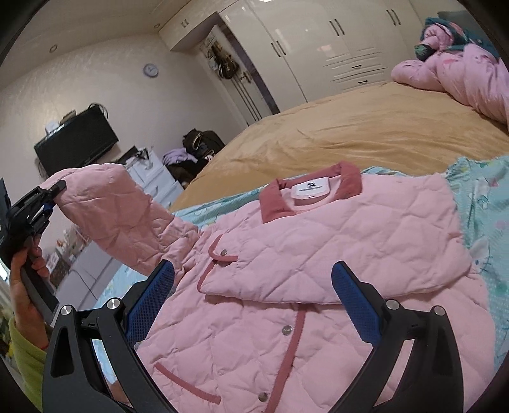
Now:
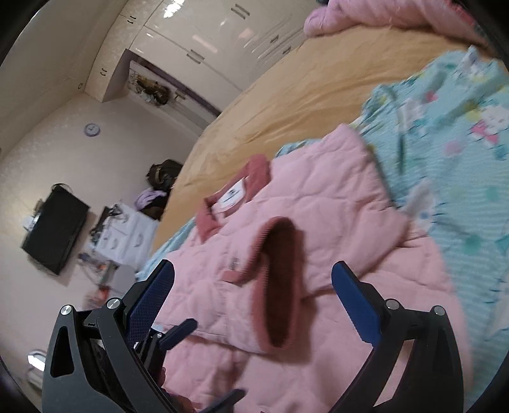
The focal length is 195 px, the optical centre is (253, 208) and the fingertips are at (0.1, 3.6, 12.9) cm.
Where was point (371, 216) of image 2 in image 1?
[457, 247]
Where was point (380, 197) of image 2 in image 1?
[462, 237]
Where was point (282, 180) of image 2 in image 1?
[390, 195]
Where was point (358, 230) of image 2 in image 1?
[446, 254]
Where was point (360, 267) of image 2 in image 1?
[444, 281]
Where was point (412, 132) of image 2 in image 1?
[479, 202]
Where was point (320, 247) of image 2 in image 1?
[421, 257]
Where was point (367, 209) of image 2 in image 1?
[455, 241]
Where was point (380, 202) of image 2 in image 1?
[461, 240]
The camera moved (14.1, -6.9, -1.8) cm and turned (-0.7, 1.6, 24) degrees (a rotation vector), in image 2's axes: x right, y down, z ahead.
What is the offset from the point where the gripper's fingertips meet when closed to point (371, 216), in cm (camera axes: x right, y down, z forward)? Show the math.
In image 1: (457, 247)
Lens distortion: too large to triangulate
Estimated depth ≈ 16.4 cm
Right of the camera ≈ 11.4 cm
Down from the camera ≈ 0.8 cm
From the fingertips = (right, down, depth) − fingertips = (11.4, 0.8, 16.4) − (0.1, 3.6, 12.9) = (11.3, -2.8, 3.5) cm
If I closed now, would that point be between the fingertips? no
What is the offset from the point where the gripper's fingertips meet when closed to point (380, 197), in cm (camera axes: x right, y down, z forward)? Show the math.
In image 1: (462, 237)
Lens distortion: too large to triangulate
Estimated depth ≈ 16.7 cm
Right of the camera ≈ 12.9 cm
Down from the camera ≈ -1.1 cm
From the fingertips = (right, down, depth) − fingertips = (12.9, -1.1, 16.7) − (0.1, 3.6, 12.9) = (12.8, -4.7, 3.8) cm
If I closed now, would that point be between the fingertips? no
